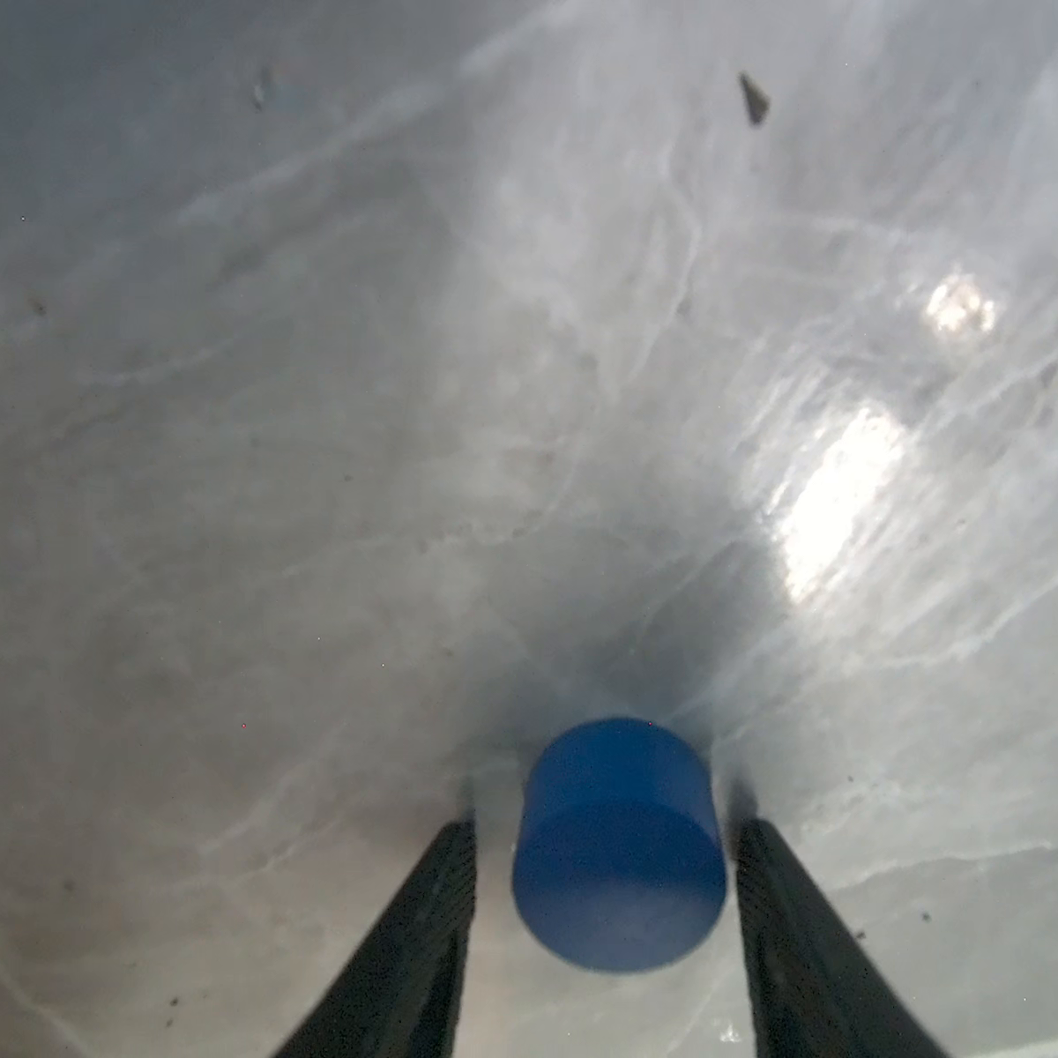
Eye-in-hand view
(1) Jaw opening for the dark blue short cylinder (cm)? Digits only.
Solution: 2.8
